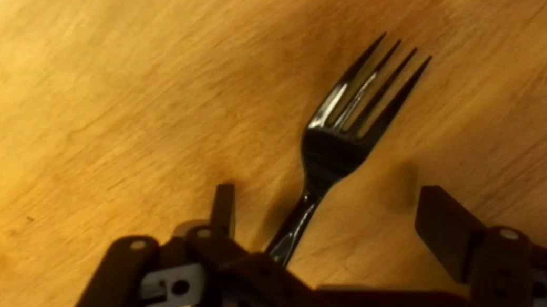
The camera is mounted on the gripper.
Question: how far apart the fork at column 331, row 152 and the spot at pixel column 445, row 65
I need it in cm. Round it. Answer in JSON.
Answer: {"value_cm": 6}

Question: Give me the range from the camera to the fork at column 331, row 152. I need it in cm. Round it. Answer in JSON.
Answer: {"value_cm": 16}

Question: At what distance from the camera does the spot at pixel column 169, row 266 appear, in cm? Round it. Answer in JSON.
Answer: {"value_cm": 11}

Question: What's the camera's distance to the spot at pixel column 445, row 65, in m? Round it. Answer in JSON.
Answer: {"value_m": 0.16}

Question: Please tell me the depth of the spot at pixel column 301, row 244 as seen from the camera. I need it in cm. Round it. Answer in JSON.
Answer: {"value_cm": 17}

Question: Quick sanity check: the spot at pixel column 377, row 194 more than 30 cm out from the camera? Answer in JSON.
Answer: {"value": false}

